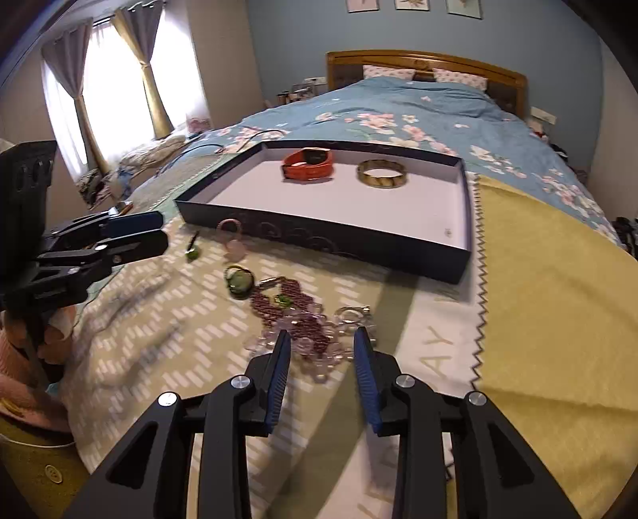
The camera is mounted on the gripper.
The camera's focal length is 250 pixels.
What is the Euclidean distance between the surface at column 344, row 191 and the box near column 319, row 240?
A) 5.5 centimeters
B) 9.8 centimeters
B)
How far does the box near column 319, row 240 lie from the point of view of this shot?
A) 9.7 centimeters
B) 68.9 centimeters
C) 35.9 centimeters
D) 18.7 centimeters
D)
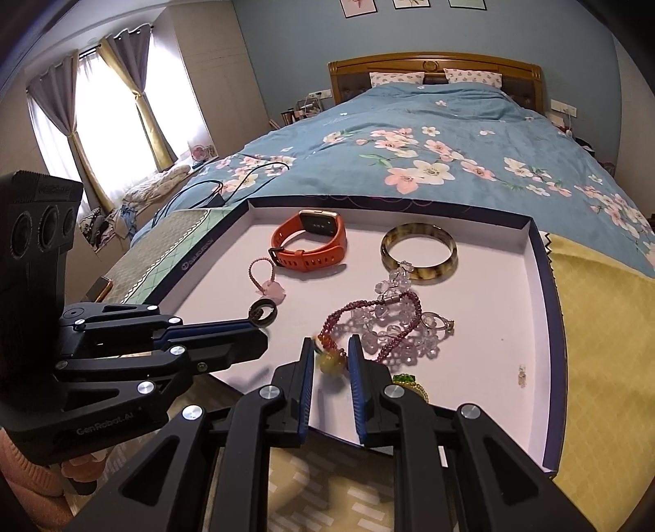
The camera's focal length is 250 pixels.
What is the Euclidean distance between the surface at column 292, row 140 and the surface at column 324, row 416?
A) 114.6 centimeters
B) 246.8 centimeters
A)
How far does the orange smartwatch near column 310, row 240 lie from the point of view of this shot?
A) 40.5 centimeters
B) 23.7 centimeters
B)
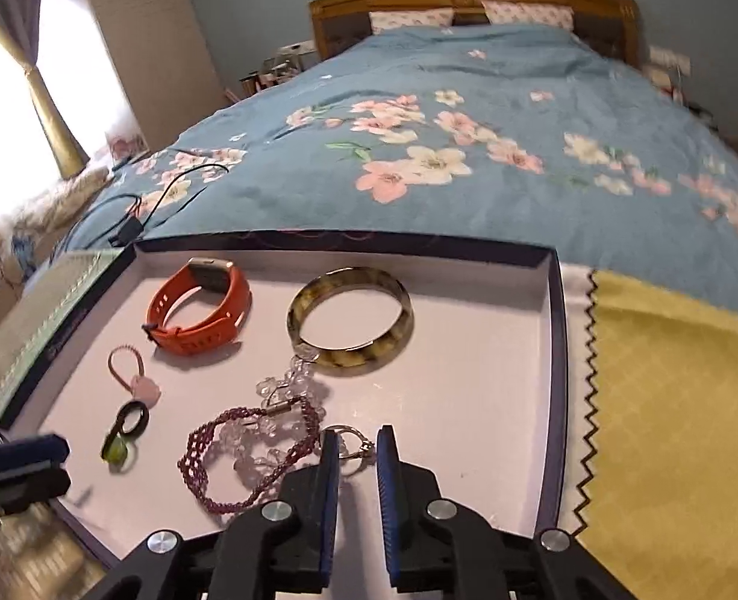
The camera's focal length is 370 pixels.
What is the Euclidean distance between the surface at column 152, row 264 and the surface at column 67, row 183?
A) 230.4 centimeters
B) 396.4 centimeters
A)
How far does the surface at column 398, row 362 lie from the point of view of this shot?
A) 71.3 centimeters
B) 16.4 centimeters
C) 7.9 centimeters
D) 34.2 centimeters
B)
